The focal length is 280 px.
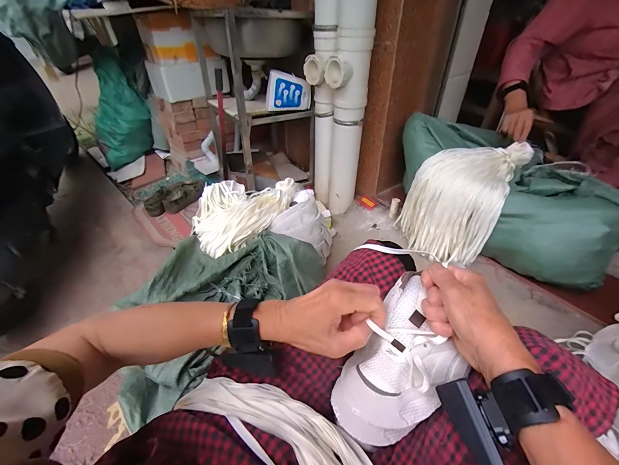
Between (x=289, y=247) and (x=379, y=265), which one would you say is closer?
(x=379, y=265)

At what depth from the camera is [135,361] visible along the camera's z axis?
1.016ft

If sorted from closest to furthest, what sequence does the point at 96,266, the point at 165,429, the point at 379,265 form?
the point at 165,429, the point at 379,265, the point at 96,266

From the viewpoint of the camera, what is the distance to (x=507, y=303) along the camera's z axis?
81.7cm

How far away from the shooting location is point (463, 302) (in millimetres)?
268

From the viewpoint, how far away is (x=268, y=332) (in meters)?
0.323

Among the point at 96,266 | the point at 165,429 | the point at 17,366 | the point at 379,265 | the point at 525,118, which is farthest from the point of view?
the point at 96,266

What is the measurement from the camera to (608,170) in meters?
0.911

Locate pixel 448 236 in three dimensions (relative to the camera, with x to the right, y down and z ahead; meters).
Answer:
(0.425, 0.012, 0.852)

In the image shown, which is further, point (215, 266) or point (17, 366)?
point (215, 266)

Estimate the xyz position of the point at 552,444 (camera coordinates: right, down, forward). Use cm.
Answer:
(16.4, 14.3, 18.8)

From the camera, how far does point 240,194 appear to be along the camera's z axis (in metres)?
0.870

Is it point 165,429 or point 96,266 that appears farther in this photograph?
point 96,266

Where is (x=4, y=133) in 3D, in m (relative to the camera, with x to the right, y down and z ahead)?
(-0.965, -0.312, 0.881)

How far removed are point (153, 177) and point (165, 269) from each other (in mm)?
1167

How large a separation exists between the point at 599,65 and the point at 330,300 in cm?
125.7

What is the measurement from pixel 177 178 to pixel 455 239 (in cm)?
136.1

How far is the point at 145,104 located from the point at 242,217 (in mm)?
1286

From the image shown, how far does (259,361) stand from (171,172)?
1487 millimetres

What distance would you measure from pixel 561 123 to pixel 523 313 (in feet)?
2.393

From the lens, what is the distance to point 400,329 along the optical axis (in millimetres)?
330

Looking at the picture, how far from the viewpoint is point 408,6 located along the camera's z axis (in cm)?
81.0

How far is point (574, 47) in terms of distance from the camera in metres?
0.896
